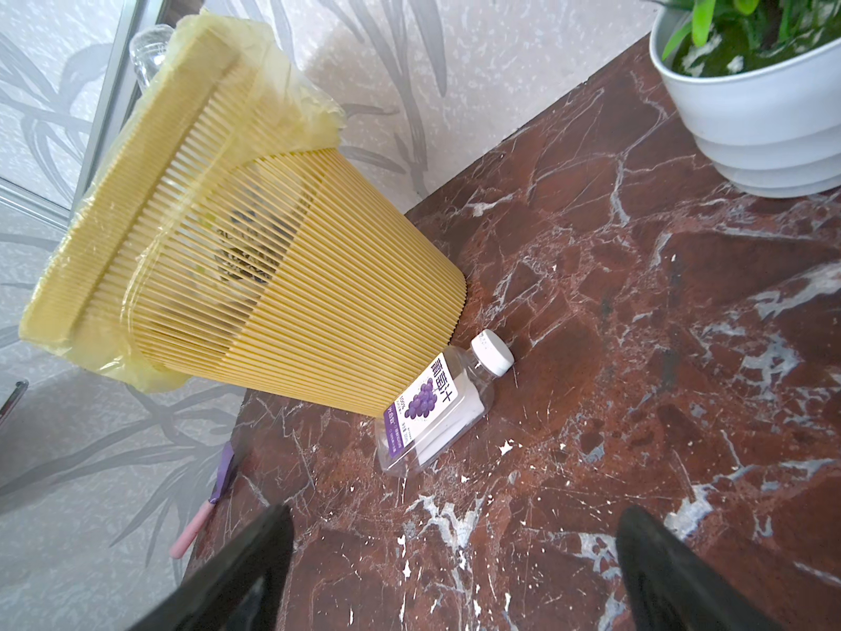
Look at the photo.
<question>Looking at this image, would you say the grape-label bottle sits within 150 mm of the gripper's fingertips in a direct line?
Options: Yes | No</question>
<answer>No</answer>
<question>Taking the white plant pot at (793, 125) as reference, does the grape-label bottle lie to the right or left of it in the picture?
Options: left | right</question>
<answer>left</answer>
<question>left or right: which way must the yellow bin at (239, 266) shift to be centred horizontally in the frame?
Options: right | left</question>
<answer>right</answer>
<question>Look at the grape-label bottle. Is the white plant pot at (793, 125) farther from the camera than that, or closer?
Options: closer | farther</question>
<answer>closer</answer>
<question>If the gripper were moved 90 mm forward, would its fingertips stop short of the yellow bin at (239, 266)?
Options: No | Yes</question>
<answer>Yes</answer>
